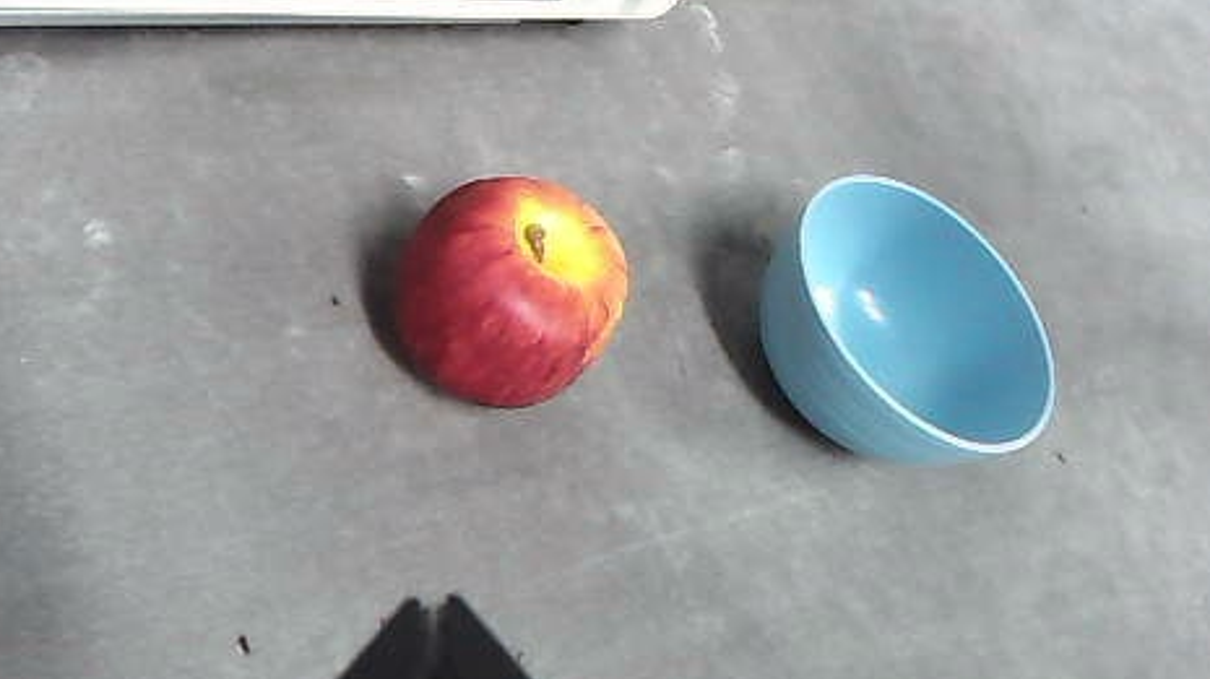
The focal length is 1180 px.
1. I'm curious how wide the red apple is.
Around 7.1cm, I'd say.
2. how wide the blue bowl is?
Close to 11.4cm.
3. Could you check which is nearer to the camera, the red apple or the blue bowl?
It looks like the red apple is nearer.
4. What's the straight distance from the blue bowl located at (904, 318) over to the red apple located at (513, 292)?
It's about 23.4cm.
